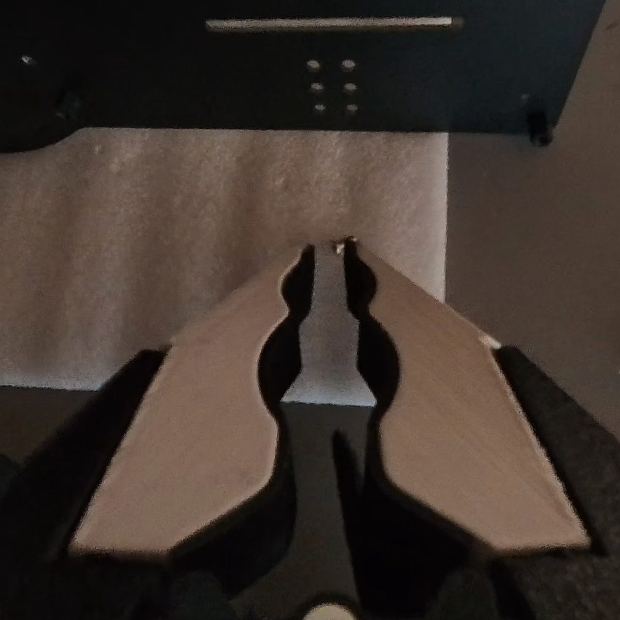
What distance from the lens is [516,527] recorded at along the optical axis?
0.212ft

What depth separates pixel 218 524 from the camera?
0.220ft

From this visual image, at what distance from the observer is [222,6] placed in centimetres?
13.6

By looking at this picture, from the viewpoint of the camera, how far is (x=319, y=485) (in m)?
0.151

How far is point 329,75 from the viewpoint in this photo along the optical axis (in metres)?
0.150

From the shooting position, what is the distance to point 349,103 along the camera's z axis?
159 millimetres

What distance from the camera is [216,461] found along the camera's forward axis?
7.5cm

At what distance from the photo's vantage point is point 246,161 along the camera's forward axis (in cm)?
17.6
